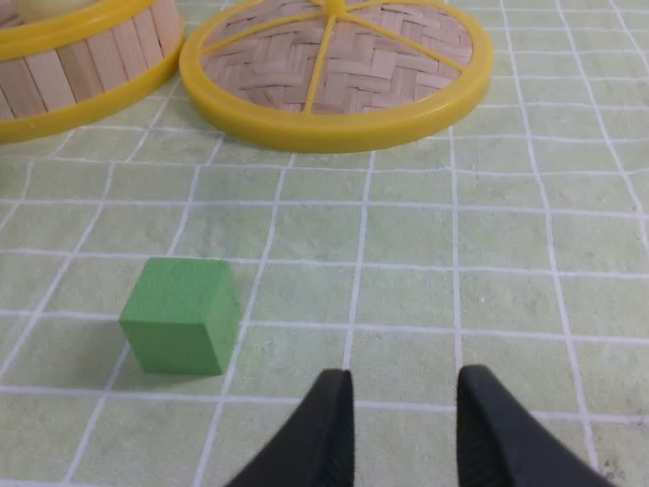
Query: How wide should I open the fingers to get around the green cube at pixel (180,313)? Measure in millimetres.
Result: 50 mm
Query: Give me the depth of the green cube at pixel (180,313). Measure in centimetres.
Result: 23.6 cm
